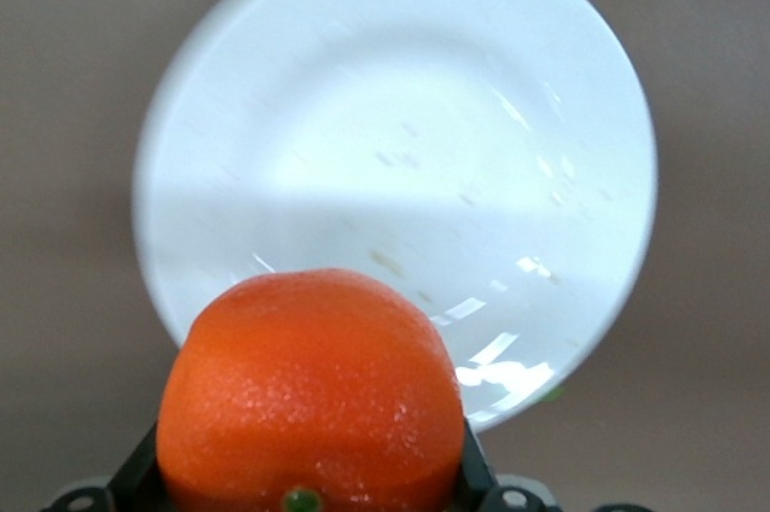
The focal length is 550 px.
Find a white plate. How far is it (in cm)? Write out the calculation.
Pixel: (400, 138)
Endpoints: (159, 90), (649, 233)
Apparent size = sqrt((649 - 159)^2 + (233 - 90)^2) = 510 px
Real size ≈ 24.3 cm
Depth = focal length * real size / apparent size = 550 * 24.3 / 510 = 26.2 cm
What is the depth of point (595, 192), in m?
0.268
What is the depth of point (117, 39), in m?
0.225
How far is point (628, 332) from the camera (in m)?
0.316
